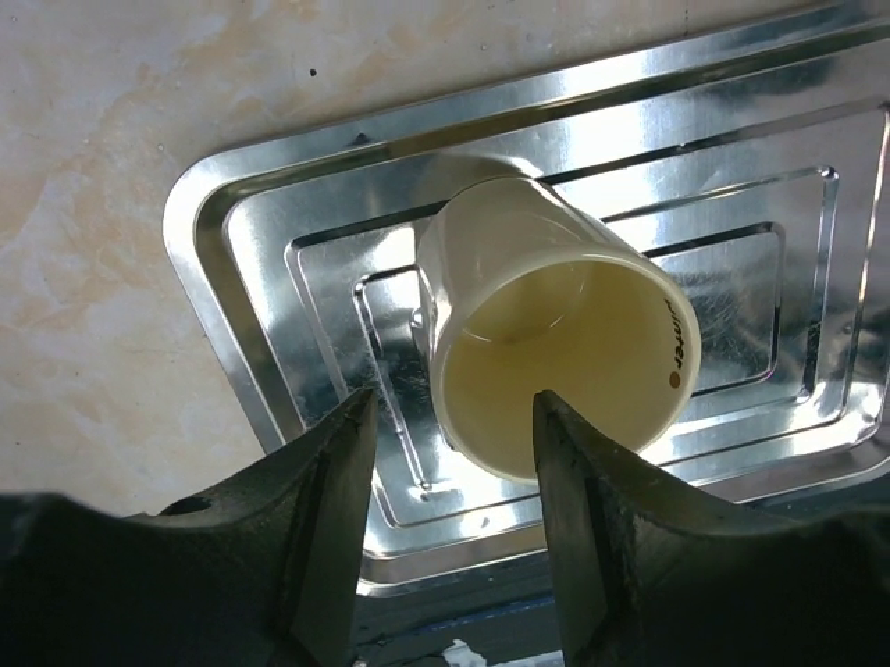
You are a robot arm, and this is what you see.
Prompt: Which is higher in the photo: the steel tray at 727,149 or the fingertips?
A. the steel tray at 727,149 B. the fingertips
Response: A. the steel tray at 727,149

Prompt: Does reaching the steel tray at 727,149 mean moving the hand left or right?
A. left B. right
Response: B. right

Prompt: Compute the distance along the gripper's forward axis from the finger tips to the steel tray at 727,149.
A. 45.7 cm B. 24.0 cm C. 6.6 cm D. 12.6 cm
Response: D. 12.6 cm

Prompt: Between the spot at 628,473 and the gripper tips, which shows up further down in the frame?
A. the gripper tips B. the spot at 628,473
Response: B. the spot at 628,473

